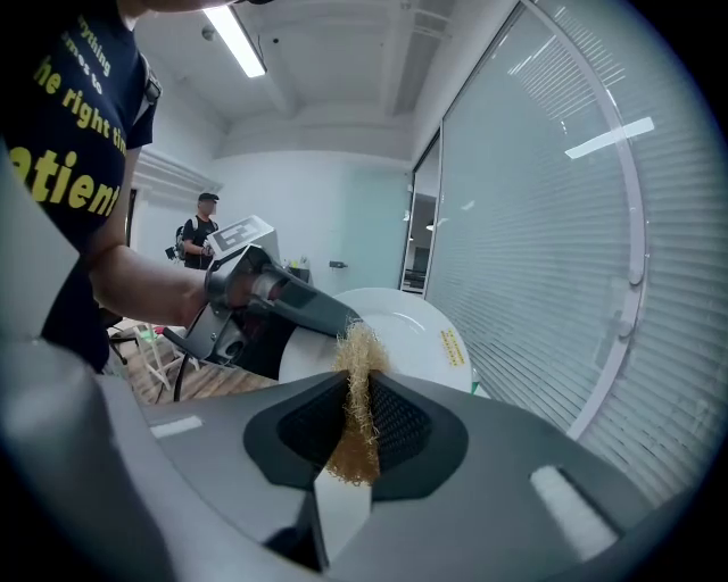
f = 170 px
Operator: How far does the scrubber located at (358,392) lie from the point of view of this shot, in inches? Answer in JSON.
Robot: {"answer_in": 3.6}
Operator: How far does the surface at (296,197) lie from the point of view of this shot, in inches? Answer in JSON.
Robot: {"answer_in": 78.2}
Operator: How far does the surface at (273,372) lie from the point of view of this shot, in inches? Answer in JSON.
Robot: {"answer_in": 5.9}
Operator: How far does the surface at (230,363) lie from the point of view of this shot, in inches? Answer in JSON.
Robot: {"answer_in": 5.1}
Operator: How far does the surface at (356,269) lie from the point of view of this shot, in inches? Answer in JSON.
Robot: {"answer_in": 83.6}
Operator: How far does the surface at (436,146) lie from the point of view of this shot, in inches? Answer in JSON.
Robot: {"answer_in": 51.6}
